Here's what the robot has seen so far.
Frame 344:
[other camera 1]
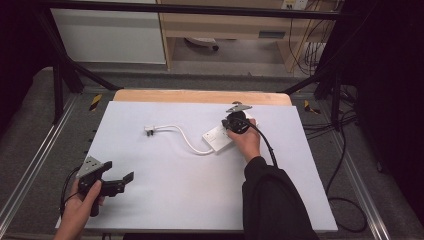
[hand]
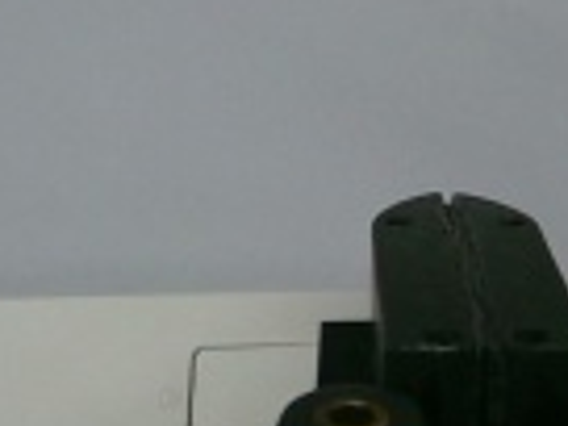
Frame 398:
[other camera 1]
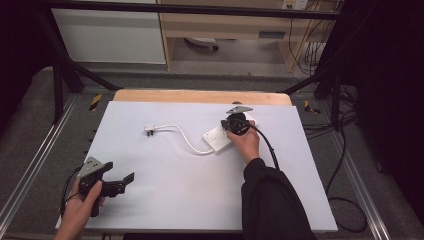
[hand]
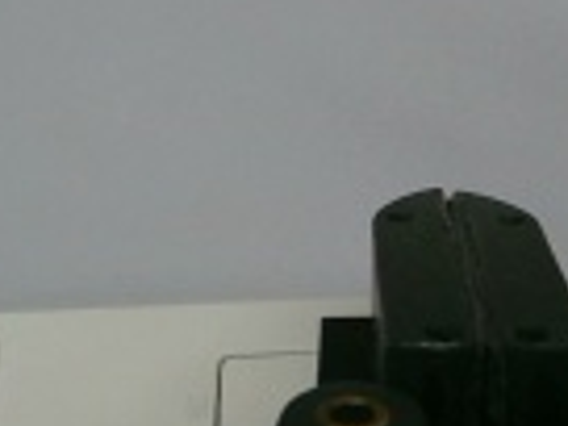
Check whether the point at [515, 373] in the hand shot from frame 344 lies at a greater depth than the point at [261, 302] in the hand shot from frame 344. No
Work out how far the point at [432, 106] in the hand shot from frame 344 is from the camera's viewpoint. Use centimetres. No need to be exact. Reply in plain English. 17 cm, roughly.
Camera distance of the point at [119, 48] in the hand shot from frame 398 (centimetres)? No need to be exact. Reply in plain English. 19 cm from the camera.
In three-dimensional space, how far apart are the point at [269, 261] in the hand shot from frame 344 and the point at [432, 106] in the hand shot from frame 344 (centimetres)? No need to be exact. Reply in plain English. Looks like 4 cm.
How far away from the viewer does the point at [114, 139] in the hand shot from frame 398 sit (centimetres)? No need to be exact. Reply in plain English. I'd say 17 cm.
